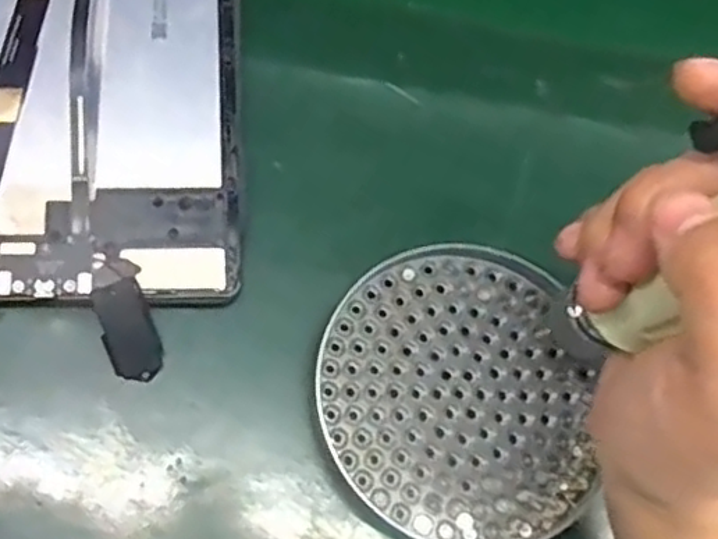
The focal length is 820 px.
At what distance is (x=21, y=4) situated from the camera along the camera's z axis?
1.095 feet

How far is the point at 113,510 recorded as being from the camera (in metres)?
0.303

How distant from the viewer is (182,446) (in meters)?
0.318

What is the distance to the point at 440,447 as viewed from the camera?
32.5 cm

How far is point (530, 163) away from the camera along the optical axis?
14.75 inches

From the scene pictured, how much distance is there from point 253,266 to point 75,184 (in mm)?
79

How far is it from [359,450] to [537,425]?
71 mm

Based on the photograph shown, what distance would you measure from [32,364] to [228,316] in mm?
80

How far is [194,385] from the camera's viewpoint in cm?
32.6

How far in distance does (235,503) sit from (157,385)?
0.179ft

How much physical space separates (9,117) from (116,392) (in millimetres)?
121

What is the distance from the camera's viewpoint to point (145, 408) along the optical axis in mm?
318

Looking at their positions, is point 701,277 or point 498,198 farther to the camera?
point 498,198

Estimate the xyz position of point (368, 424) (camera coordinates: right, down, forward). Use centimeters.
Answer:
(0.2, 5.9, 32.2)

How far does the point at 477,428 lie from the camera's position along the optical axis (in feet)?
1.083

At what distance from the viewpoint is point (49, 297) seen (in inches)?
12.03

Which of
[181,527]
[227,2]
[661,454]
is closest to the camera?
[661,454]

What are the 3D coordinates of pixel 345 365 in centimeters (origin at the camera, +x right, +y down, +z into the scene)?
(-0.6, 3.7, 32.7)

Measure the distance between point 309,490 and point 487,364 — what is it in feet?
0.283

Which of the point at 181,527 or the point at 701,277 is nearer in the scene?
the point at 701,277

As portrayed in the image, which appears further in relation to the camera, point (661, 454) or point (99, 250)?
point (99, 250)

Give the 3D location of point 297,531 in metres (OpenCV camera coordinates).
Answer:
(-0.024, 0.098, 0.314)

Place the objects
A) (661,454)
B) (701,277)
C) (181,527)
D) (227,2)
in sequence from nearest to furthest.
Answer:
(701,277), (661,454), (181,527), (227,2)
